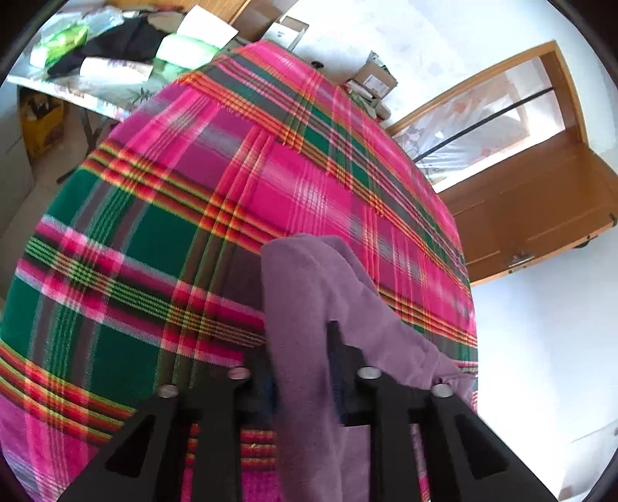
Input: What distance is the point at [423, 216] from the camera at (centimeters)?
Output: 43.7
Input: The point at [508, 292] is how far from the camera (centimeters)?
Output: 111.8
Input: Could you estimate how far the point at [299, 119] is from the camera (centimeters)?
Output: 25.2
Input: Estimate depth: the point at [152, 260]. Measure in centimeters.
Output: 11.3
